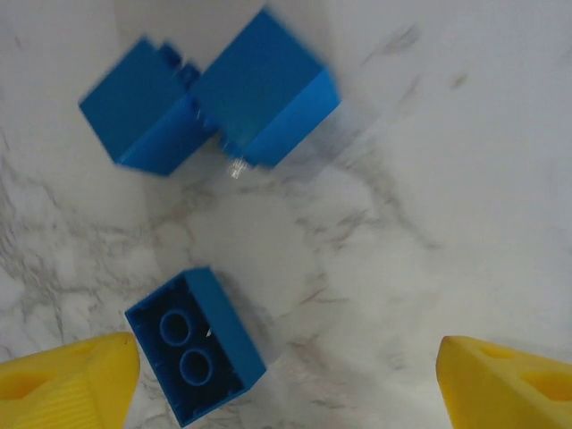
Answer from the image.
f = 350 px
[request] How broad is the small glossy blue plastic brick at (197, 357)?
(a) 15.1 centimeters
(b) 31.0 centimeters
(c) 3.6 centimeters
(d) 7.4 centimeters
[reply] c
